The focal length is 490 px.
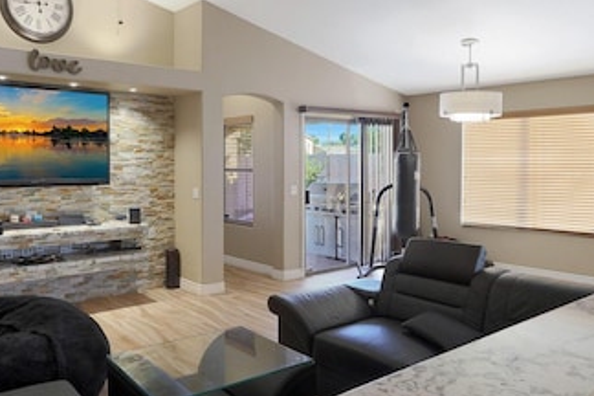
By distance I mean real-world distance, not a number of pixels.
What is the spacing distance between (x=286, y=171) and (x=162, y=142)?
1.60 metres

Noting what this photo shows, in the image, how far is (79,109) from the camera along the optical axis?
15.8 ft

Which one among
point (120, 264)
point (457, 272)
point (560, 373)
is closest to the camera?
point (560, 373)

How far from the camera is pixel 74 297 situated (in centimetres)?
505

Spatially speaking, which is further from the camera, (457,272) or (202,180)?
(202,180)

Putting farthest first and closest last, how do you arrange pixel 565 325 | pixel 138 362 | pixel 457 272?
pixel 457 272, pixel 138 362, pixel 565 325

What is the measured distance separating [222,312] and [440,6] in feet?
12.0

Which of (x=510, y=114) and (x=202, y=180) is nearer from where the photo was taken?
(x=202, y=180)

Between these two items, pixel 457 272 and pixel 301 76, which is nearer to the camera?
pixel 457 272

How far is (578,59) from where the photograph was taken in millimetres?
5798

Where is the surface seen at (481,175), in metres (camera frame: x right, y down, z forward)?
(2.45, -0.35, 7.18)

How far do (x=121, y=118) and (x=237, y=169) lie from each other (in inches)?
91.6

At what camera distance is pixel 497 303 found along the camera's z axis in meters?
3.18

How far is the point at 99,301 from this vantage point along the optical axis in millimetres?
5102

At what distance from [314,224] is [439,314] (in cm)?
474

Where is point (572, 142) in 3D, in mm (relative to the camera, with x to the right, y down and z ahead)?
(3242, -707, 6457)

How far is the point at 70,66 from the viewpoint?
168 inches

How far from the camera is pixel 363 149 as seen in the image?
7147 mm

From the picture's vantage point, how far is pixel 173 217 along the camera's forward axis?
5.81m

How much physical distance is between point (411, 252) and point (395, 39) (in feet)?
9.68

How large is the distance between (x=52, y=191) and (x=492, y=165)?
5.64 m

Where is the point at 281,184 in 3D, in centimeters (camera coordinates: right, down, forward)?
(-25, -19, 622)

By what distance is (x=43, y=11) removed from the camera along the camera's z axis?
457cm
